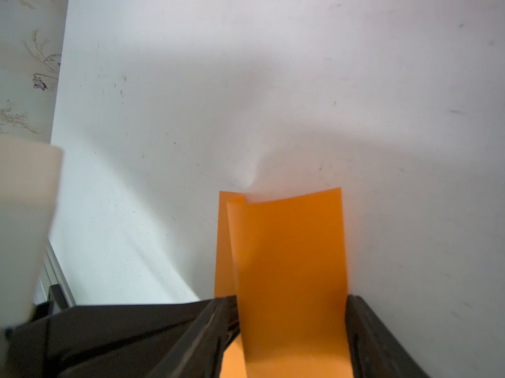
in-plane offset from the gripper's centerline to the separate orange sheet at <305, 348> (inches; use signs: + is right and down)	[0.3, 0.3]
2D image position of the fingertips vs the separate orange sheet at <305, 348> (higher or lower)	higher
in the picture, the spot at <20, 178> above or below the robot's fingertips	above
